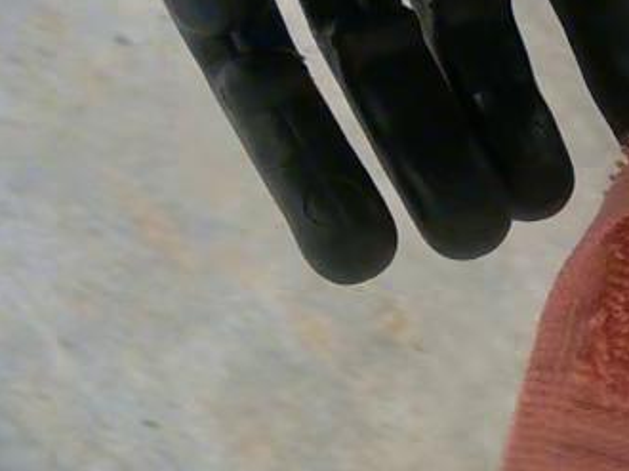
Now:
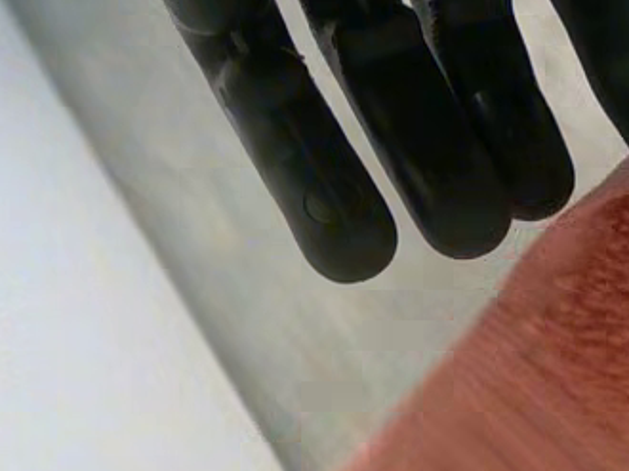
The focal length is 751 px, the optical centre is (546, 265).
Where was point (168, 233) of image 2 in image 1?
out of view
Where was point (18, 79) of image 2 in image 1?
out of view
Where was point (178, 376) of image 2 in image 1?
out of view
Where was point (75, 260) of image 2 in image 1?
out of view
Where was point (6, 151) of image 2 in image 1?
out of view
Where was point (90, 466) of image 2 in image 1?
out of view
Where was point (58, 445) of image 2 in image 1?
out of view
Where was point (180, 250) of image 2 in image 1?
out of view
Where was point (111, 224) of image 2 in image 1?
out of view
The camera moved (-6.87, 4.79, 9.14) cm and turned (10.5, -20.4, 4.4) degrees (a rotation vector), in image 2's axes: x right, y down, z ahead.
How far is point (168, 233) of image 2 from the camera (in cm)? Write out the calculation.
In image 1: out of view, so can't triangulate
Depth by eye ~ 72.7 cm
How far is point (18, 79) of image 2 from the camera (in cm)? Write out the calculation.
In image 1: out of view, so can't triangulate
Depth by eye ~ 79.4 cm
